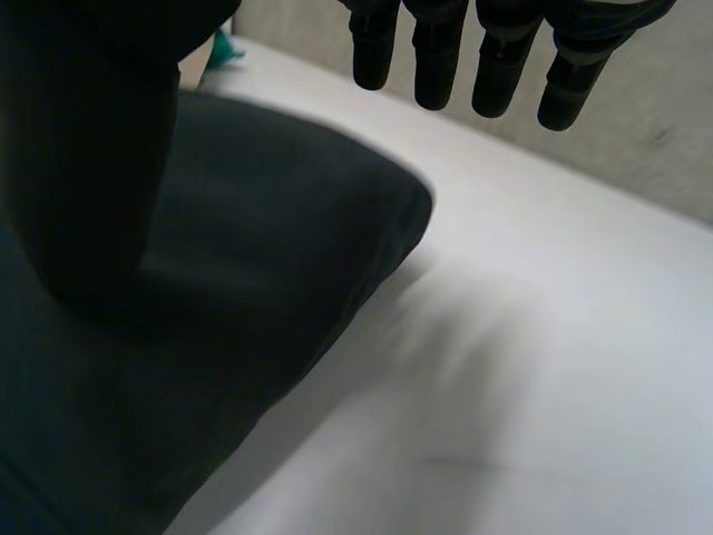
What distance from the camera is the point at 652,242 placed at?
1.434ft

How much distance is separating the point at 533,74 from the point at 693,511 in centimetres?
53.8

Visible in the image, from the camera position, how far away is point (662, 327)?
307mm

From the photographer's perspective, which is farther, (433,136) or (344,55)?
(344,55)

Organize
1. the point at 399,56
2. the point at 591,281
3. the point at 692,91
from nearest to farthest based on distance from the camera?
the point at 591,281, the point at 692,91, the point at 399,56

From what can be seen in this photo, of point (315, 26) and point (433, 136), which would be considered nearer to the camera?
point (433, 136)

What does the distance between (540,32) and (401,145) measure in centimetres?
24.3

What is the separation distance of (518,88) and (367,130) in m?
0.23

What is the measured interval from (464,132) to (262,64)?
0.35 meters

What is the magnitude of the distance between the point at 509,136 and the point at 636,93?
0.522 feet

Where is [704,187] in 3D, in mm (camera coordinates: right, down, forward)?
(411, -89, 507)

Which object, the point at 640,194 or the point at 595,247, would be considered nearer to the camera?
the point at 595,247

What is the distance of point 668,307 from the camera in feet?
1.09

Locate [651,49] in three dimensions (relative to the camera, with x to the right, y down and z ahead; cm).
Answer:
(34.0, -24.4, 49.5)

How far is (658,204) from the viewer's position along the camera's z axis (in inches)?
21.28

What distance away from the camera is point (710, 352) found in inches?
11.55

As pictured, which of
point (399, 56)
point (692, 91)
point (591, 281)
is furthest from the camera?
point (399, 56)

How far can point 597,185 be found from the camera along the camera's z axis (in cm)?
55.7

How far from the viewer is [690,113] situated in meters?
0.49

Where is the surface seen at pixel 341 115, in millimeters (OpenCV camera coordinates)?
(-15, -194, 574)

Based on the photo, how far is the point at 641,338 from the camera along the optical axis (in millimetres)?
291

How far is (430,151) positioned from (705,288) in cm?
30.4

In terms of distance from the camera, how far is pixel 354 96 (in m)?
0.68
